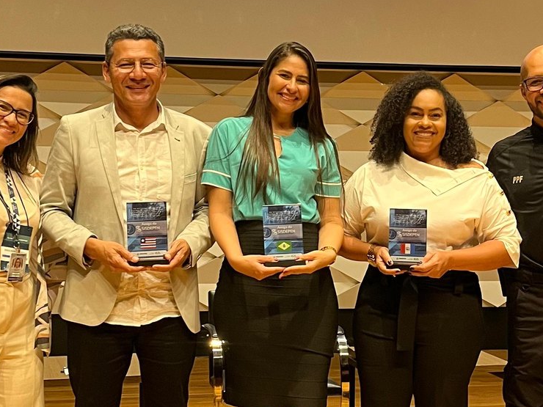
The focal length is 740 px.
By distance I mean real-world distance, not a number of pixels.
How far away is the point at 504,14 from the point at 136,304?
3443 millimetres

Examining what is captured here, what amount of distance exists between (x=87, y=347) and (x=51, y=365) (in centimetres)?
244

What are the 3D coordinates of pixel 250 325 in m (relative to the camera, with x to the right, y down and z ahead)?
(-0.07, 0.38, 2.31)

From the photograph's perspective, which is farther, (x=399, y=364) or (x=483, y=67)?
(x=483, y=67)

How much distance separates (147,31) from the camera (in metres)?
2.38

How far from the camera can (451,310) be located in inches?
91.7

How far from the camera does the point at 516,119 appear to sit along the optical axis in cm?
482

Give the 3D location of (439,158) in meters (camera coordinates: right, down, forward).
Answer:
(0.57, -0.15, 2.49)

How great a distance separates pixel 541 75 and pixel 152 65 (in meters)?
1.39

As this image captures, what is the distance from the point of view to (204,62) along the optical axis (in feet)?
14.6

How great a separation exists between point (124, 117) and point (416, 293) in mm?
1099

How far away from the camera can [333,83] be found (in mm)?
4642

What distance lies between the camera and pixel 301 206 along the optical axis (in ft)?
7.62

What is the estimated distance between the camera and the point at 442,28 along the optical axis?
4.65 metres

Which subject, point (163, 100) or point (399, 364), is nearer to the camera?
point (399, 364)

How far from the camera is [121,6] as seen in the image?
438 cm

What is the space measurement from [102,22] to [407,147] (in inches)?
98.7

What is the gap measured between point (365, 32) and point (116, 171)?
8.75 feet

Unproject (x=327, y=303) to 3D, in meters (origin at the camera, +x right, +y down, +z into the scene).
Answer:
(0.18, 0.32, 2.35)

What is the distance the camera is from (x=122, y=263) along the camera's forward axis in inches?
85.6
